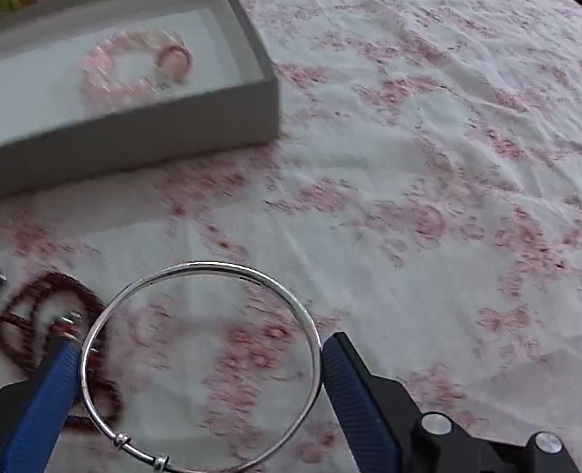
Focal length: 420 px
### Estimate the camera's range to the spot at (248,246). Use millimetres. Answer in JSON.
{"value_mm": 161}

### Does the camera see the spot at (115,376) at a greater distance than the spot at (194,35)? Answer in JSON.
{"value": false}

### Depth reading at the spot at (179,136) (millimetres)? Answer in JSON.
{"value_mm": 176}

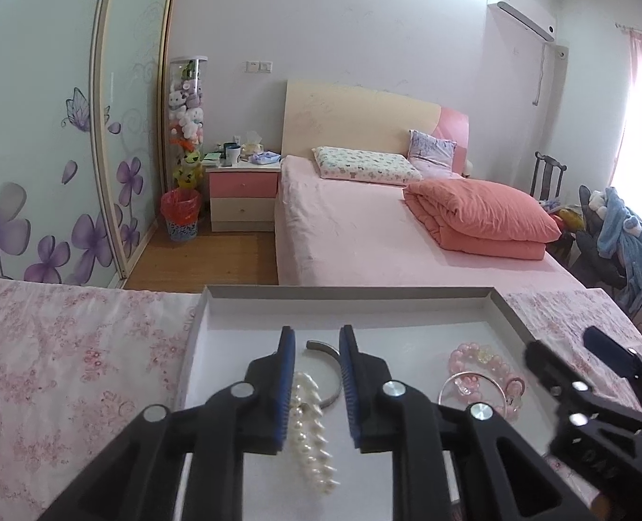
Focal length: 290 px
### Estimate the camera's range to the spot at (81,364). Use millimetres. Answer in JSON.
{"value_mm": 180}

### Does the camera see the spot at (436,241) at a greater distance than the spot at (523,141)? Answer in JSON.
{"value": false}

### Depth reading at the spot at (338,422) (millimetres)? Answer in JSON.
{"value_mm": 189}

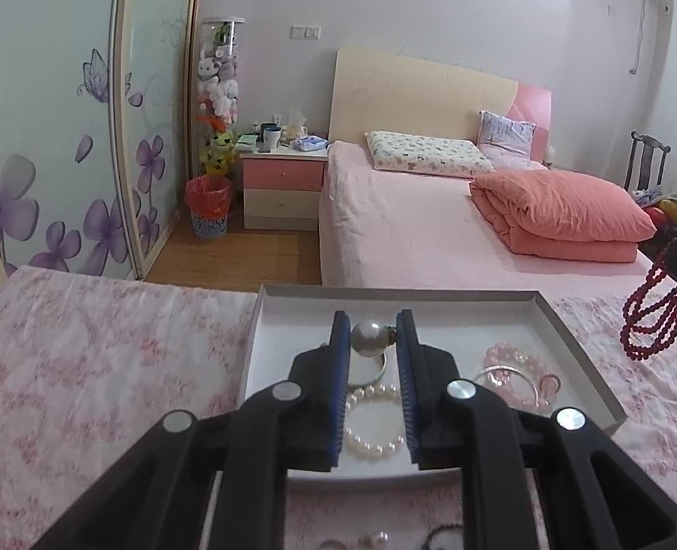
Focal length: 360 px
### Estimate the camera's range to the spot at (158,328). Use millimetres. Answer in JSON.
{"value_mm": 341}

### Does the camera see the spot at (627,151) at a greater distance than the spot at (556,55)? Answer in JSON.
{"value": true}

### Depth reading at the spot at (538,406) (millimetres)? Answer in JSON.
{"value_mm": 281}

